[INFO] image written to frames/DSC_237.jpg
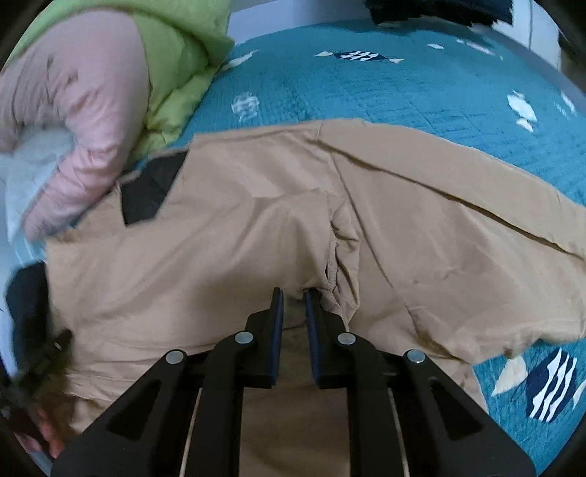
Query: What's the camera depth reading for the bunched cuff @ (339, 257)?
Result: The bunched cuff @ (339, 257) sits 0.129 meters from the camera.
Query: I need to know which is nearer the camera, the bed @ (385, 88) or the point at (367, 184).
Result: Checking the bed @ (385, 88) against the point at (367, 184), the one with less depth is the point at (367, 184).
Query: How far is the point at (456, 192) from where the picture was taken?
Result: Measured from the camera, the point at (456, 192) is 0.131 meters away.
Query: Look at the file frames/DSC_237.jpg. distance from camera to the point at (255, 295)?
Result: The distance between the lens and the point at (255, 295) is 0.134 meters.
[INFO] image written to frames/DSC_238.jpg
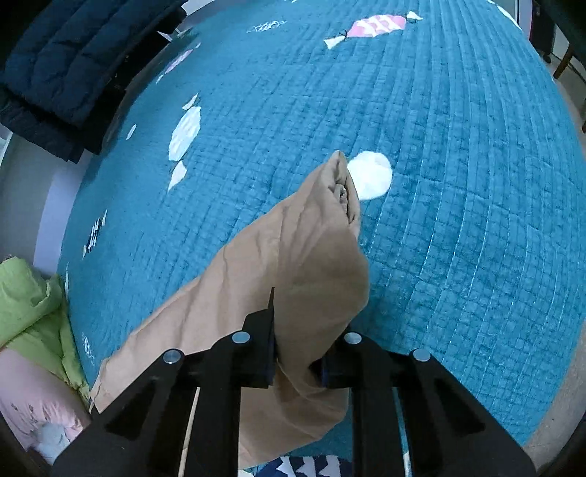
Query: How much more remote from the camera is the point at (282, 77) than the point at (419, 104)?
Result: The distance from the camera to the point at (282, 77) exceeds that to the point at (419, 104) by 0.074 meters.
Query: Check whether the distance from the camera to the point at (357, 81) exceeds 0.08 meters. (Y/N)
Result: Y
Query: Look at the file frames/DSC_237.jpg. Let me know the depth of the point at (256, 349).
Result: The camera depth at the point at (256, 349) is 0.076 meters.
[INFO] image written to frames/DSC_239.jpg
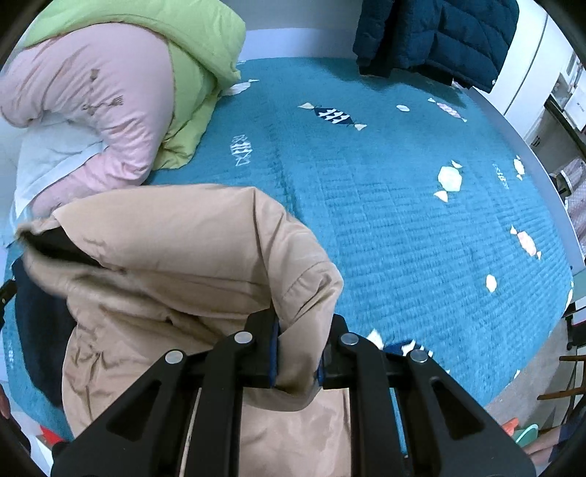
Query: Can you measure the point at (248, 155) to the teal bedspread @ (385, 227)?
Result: The distance from the point at (248, 155) to the teal bedspread @ (385, 227) is 0.298 meters.
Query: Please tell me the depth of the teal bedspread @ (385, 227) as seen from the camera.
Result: Looking through the camera, the teal bedspread @ (385, 227) is about 0.372 meters away.
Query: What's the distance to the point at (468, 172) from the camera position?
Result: The range from the camera to the point at (468, 172) is 0.452 meters.
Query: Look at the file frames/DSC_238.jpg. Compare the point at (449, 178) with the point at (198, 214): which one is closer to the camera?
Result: Between the point at (449, 178) and the point at (198, 214), the one closer to the camera is the point at (449, 178).
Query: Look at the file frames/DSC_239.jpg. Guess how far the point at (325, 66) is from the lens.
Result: The range from the camera to the point at (325, 66) is 0.648 meters.
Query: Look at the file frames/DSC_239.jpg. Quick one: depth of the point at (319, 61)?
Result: Judging by eye, the point at (319, 61) is 0.669 meters from the camera.
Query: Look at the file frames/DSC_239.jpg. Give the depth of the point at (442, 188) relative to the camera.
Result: The z-distance from the camera to the point at (442, 188) is 0.420 meters.
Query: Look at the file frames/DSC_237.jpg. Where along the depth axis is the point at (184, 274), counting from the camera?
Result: The image puts the point at (184, 274) at a depth of 0.147 meters.
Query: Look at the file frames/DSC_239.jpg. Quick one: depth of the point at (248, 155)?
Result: From where the picture was taken, the point at (248, 155) is about 0.433 meters away.
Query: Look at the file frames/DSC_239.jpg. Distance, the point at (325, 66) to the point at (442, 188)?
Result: A straight line from the point at (325, 66) to the point at (442, 188) would be 0.611 meters long.
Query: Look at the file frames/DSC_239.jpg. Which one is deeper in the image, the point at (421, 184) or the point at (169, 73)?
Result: Checking the point at (169, 73) against the point at (421, 184), the farther from the camera turns out to be the point at (421, 184).
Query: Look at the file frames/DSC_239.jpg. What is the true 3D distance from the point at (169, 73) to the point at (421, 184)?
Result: Straight-line distance, the point at (169, 73) to the point at (421, 184): 0.555 meters.
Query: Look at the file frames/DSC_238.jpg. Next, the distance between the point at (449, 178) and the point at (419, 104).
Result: The point at (419, 104) lies at a distance from the point at (449, 178) of about 0.074 meters.
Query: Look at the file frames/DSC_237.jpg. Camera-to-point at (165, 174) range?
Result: Along the camera's viewing axis, the point at (165, 174) is 0.225 meters out.
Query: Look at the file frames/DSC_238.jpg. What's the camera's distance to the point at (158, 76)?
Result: The point at (158, 76) sits 0.471 meters from the camera.
